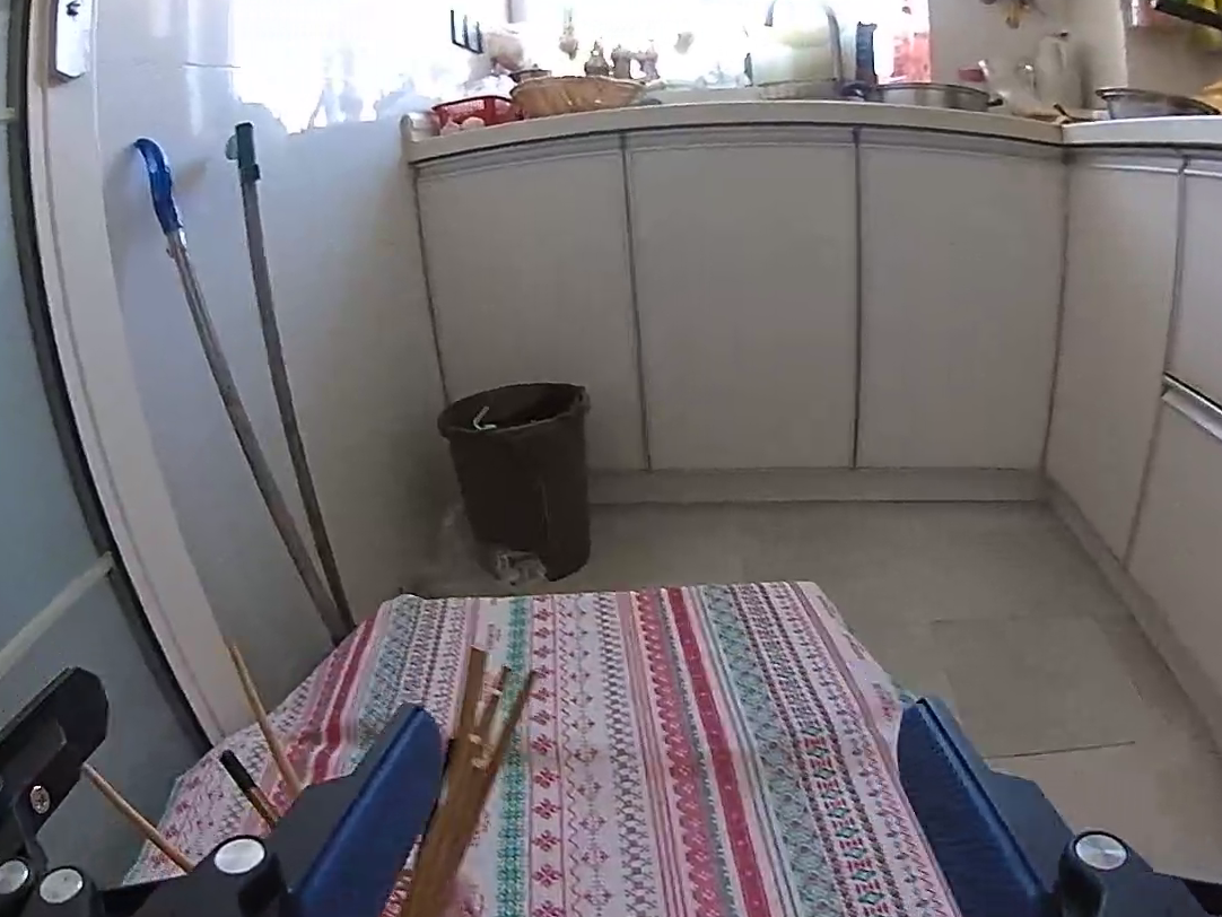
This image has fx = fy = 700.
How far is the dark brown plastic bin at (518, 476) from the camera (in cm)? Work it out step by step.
True size ≈ 22.0 cm
Edge pixels: (457, 485), (588, 482)
Size in the image = √((588 − 457)² + (485 − 482)²) = 131 px
Depth = focal length × true size / size in the image = 700 × 22.0 / 131 = 117.6 cm
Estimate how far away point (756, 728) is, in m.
0.489
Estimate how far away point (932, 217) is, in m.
1.068
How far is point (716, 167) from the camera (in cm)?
107.2
